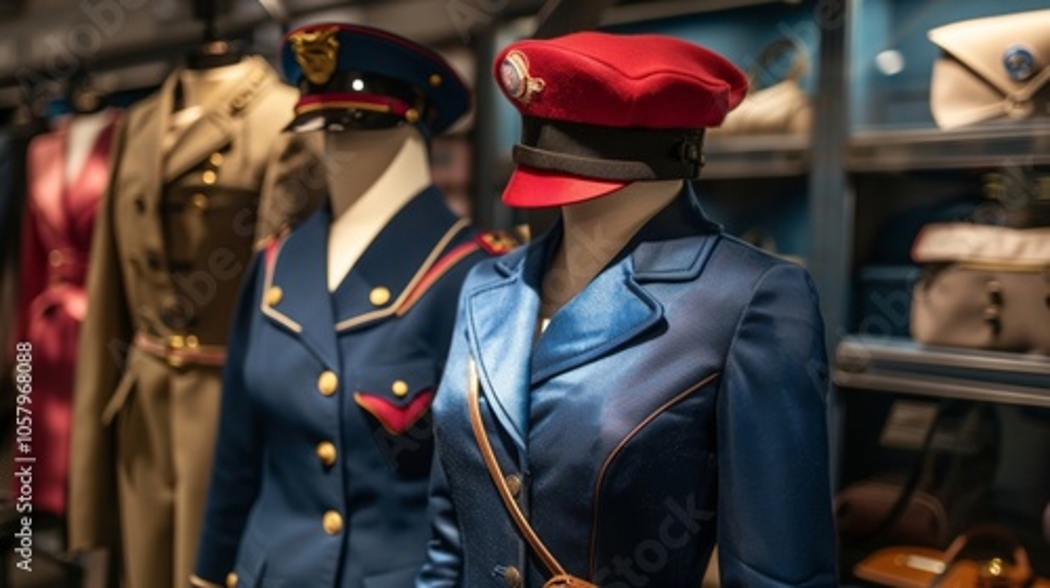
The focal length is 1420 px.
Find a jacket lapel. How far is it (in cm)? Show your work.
Location: (584, 313)
Edge pixels: (479, 372), (708, 221)
Size in the image = √((708 − 479)² + (372 − 221)²) = 274 px
True size ≈ 29.5 cm
Distance = focal length × true size ÷ size in the image = 1420 × 29.5 ÷ 274 = 152.9 cm
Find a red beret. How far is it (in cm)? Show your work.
Location: (610, 112)
Edge pixels: (523, 131), (746, 80)
Size in the image = √((746 − 523)² + (131 − 80)²) = 229 px
True size ≈ 24.2 cm
Distance = focal length × true size ÷ size in the image = 1420 × 24.2 ÷ 229 = 150.1 cm
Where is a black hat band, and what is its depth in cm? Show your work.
Location: (610, 150)
Edge pixels: (515, 145), (702, 156)
Size in the image = √((702 − 515)² + (156 − 145)²) = 187 px
True size ≈ 19.9 cm
Distance = focal length × true size ÷ size in the image = 1420 × 19.9 ÷ 187 = 151.1 cm
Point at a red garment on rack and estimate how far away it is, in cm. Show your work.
Location: (57, 297)
Edge pixels: (40, 511), (70, 120)
Size in the image = √((70 − 40)² + (511 − 120)²) = 392 px
True size ≈ 67.4 cm
Distance = focal length × true size ÷ size in the image = 1420 × 67.4 ÷ 392 = 244.2 cm
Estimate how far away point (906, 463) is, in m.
2.203
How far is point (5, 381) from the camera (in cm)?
260.6
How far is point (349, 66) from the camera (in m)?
1.823
